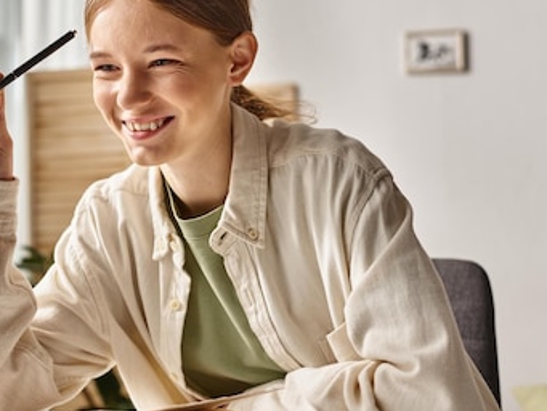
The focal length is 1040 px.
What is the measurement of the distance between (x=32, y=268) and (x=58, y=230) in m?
0.35

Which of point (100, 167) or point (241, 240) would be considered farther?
point (100, 167)

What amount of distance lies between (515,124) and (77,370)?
268cm

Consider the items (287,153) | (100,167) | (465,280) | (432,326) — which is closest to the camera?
(432,326)

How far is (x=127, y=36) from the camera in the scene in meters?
1.24

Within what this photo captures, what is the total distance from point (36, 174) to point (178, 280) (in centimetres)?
231

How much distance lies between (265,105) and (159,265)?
0.33 metres

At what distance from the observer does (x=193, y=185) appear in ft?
4.50

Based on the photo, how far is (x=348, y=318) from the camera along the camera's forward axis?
116cm

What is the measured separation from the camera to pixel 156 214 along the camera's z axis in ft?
4.43

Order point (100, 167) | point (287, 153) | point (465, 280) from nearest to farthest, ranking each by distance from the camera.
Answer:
point (287, 153) < point (465, 280) < point (100, 167)

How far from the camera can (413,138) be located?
3.85 m

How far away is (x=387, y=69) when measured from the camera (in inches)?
153

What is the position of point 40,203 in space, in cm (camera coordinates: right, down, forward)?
(-80, -1, 353)

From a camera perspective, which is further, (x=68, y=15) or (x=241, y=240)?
(x=68, y=15)

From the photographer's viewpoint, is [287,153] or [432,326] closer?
[432,326]

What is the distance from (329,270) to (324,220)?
58 millimetres

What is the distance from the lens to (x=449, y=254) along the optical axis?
380 cm

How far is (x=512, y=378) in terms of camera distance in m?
3.75

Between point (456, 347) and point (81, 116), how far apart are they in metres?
2.54

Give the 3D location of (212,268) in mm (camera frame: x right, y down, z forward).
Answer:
(-76, 79, 1305)

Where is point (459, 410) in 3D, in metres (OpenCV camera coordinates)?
(0.18, 0.20, 1.06)

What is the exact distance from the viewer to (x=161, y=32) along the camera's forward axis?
1.24 metres
